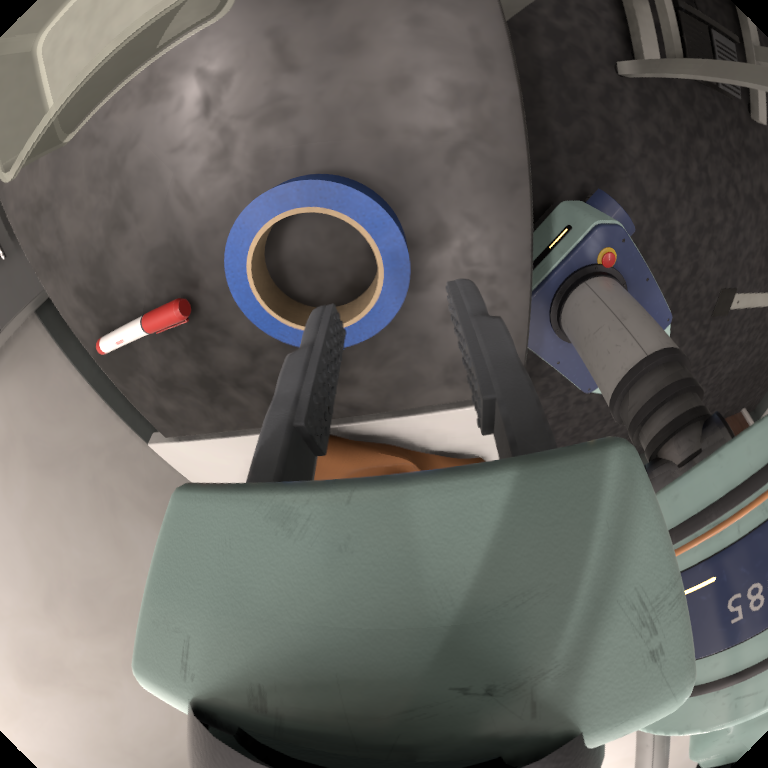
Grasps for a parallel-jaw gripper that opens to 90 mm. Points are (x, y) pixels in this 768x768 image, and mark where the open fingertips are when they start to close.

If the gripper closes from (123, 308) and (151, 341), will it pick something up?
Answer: Yes

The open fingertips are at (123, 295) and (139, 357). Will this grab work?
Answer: Yes

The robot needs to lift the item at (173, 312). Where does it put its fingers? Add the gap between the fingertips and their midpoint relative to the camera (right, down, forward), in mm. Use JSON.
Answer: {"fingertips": [[127, 308], [149, 340]], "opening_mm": 37, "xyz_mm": [-216, -52, 212]}

